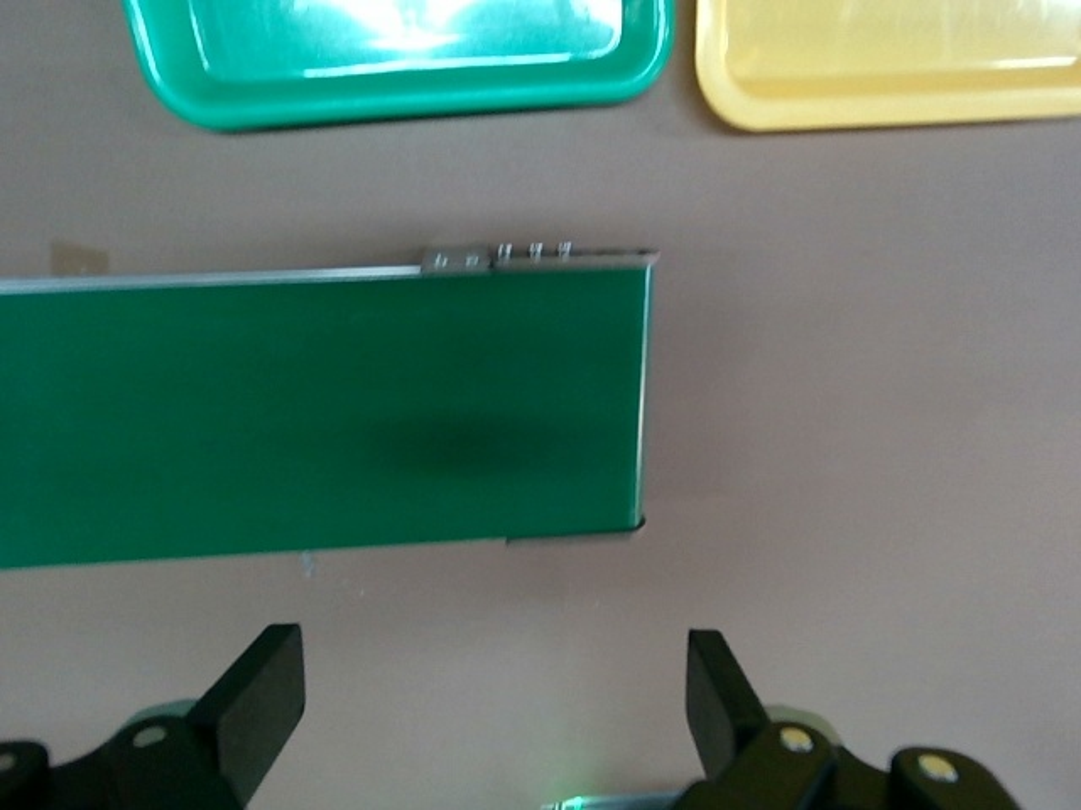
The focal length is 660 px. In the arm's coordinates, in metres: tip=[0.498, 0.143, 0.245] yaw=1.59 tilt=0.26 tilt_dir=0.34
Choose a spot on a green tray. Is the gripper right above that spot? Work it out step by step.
Green tray: at (230, 63)
Where the gripper would land: (489, 398)
Offset right in the image ~ -0.122 m
Offset up in the image ~ 0.160 m
Image right, in the arm's axes = (cos(yaw), sin(yaw)) = (cos(1.59), sin(1.59)) = (-0.019, 1.000)
Image up, in the arm's axes = (-sin(yaw), cos(yaw)) = (-1.000, -0.019)
Move = offset right * image right + offset up * image up = -0.122 * (-0.019, 1.000) + 0.160 * (-1.000, -0.019) = (-0.158, -0.125) m
New position = tip + move = (0.498, 0.143) + (-0.158, -0.125) = (0.340, 0.018) m
Length of the move = sqrt((-0.158)**2 + (-0.125)**2) = 0.201 m
Lined up (within 0.02 m)? 0.201 >= 0.02, so no
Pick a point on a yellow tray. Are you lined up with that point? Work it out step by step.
Yellow tray: at (782, 63)
Where the gripper would land: (489, 398)
Offset right in the image ~ 0.164 m
Offset up in the image ~ 0.161 m
Image right, in the arm's axes = (cos(yaw), sin(yaw)) = (cos(1.59), sin(1.59)) = (-0.019, 1.000)
Image up, in the arm's axes = (-sin(yaw), cos(yaw)) = (-1.000, -0.019)
Move = offset right * image right + offset up * image up = 0.164 * (-0.019, 1.000) + 0.161 * (-1.000, -0.019) = (-0.164, 0.161) m
New position = tip + move = (0.498, 0.143) + (-0.164, 0.161) = (0.334, 0.304) m
Length of the move = sqrt((-0.164)**2 + 0.161**2) = 0.230 m
Lined up (within 0.02 m)? 0.230 >= 0.02, so no
